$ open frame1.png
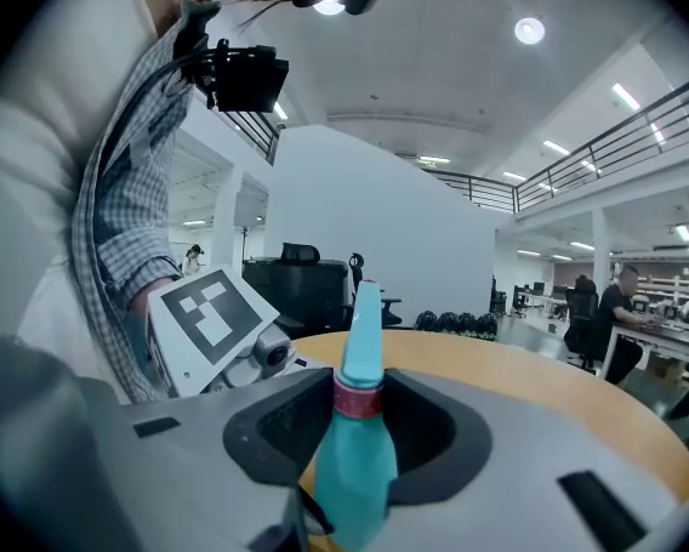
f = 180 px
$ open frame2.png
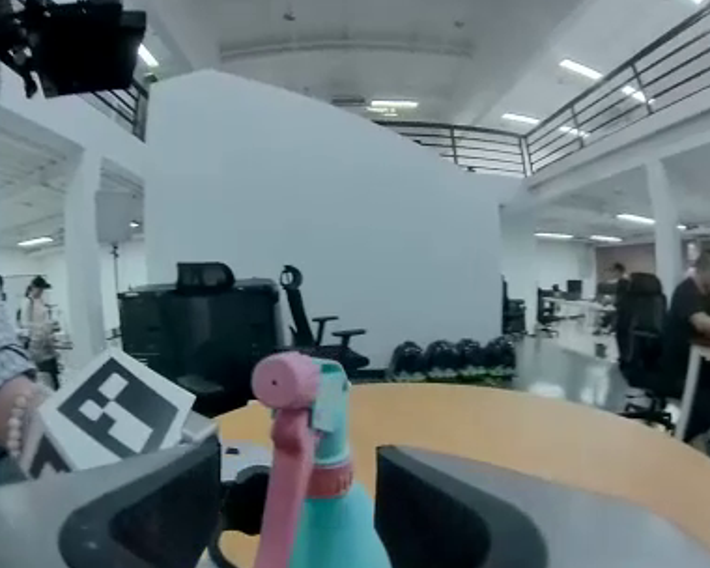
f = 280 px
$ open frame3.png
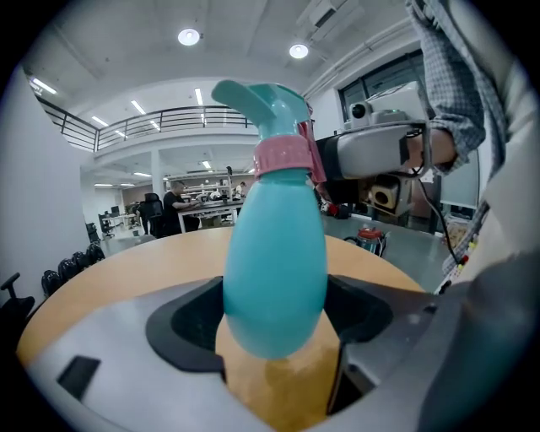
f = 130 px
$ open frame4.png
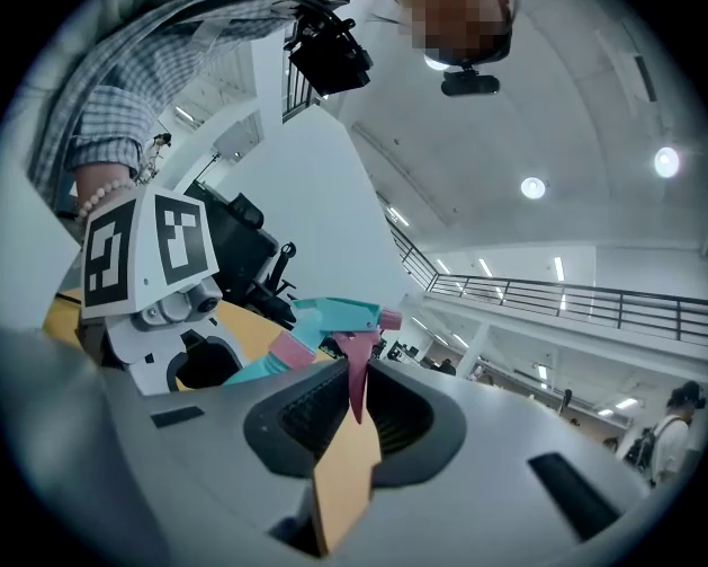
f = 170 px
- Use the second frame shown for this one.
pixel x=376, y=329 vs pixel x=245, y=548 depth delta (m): 2.41
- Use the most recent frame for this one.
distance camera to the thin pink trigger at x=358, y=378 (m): 0.10
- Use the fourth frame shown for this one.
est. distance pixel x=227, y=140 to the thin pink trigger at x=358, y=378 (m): 2.36
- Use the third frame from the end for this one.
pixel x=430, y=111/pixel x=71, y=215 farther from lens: pixel x=430, y=111
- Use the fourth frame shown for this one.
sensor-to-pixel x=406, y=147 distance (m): 3.26
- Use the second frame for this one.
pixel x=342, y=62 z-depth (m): 3.75
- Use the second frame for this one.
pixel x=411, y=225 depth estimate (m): 2.72
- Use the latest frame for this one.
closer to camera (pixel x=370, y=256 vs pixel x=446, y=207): pixel x=370, y=256
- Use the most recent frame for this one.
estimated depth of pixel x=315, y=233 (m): 2.38
